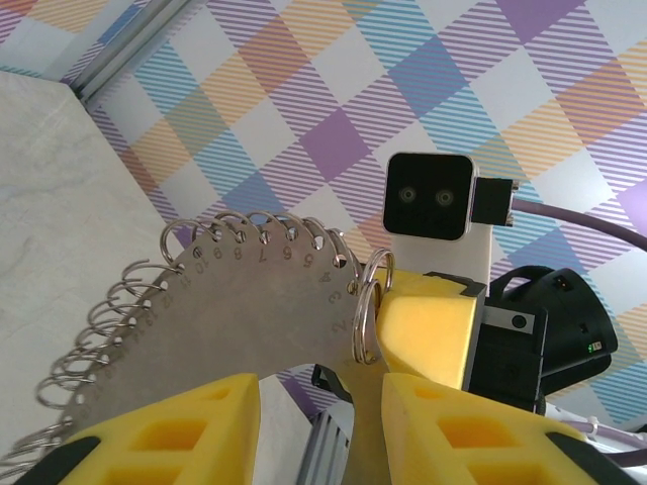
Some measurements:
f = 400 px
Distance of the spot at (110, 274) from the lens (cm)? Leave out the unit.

49.9

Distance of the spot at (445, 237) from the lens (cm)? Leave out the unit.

19.1

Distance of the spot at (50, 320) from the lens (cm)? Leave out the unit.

39.7

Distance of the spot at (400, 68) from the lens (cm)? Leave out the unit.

61.1

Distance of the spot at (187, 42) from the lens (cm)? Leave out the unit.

66.4

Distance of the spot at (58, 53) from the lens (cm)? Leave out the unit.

60.0

